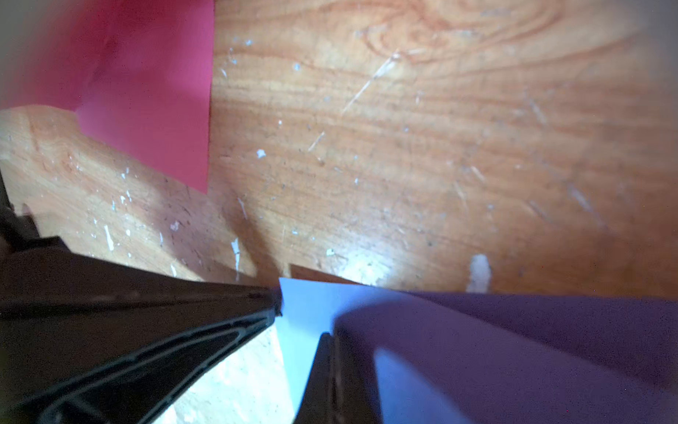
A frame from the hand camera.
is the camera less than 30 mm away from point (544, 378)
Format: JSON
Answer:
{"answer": false}
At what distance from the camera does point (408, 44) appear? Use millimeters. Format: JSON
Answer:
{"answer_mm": 69}
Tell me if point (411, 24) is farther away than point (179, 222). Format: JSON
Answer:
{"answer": false}
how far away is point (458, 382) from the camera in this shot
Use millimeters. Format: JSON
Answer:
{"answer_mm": 75}
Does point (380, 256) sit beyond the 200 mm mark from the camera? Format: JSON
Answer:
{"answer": false}
